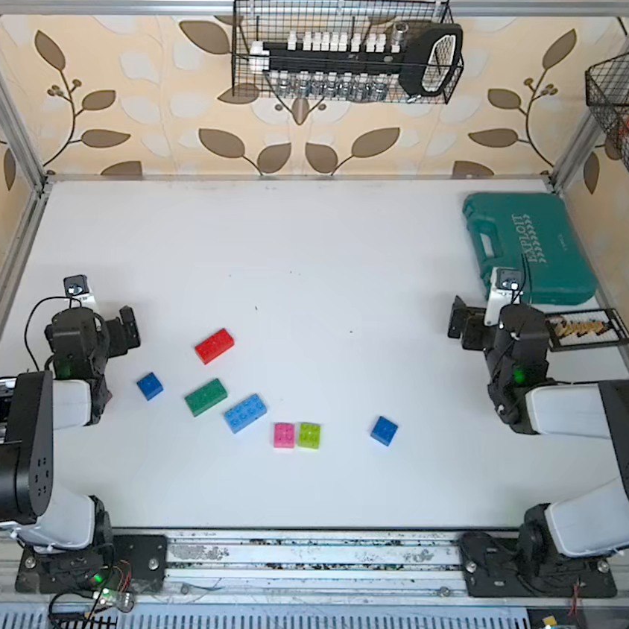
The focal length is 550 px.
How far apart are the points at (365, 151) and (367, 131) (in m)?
0.055
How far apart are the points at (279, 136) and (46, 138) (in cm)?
50.3
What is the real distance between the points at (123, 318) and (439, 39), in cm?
65.6
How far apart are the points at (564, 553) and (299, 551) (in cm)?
33.6
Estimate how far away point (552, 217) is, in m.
1.090
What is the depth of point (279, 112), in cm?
113.2
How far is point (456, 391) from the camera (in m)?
0.913
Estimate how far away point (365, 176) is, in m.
1.254
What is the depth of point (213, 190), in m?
1.212
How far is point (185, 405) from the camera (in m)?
0.899
